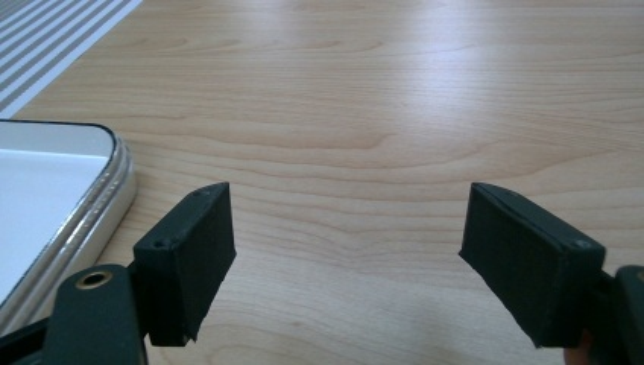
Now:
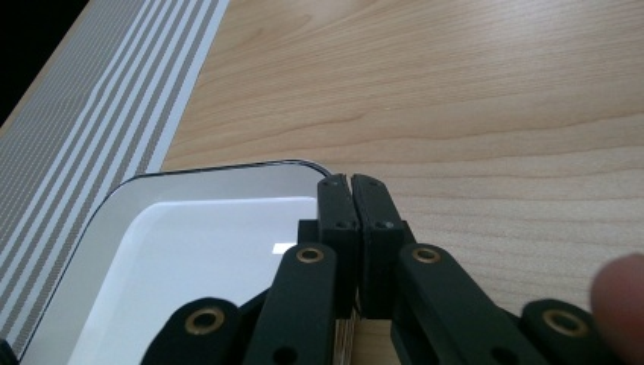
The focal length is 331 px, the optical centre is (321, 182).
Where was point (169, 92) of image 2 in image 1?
[43, 65]
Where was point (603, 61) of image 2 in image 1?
[334, 115]
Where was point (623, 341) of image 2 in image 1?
on the gripper
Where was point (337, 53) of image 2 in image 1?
[190, 72]
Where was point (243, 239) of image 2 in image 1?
[48, 185]
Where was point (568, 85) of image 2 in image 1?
[311, 125]
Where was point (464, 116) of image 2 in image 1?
[247, 130]
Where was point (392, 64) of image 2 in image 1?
[222, 88]
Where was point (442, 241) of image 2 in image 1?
hidden
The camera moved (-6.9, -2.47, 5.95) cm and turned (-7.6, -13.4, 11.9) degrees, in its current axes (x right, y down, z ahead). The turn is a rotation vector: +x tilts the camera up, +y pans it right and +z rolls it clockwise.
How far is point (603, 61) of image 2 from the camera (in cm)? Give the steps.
In image 1: (334, 115)
Lens distortion: small
Corrected for the turn = (334, 115) rotated by (7.6, 13.4, -11.9) degrees = (395, 55)
Parallax in x = 395 - 603 = -208 px
Pixels from centre = 395 - 321 = 74 px
Depth = (focal length × move right - pixels from centre × move ahead) / parallax = (331 × (-6.9) - 74 × 5.95) / (-208) = (-2283.9 - 440.3) / (-208) = -2724.2 / (-208) = 13.1 cm
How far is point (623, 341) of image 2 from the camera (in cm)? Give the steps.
In image 1: it moves with the camera, so can't triangulate
Estimated depth ≈ 4.8 cm
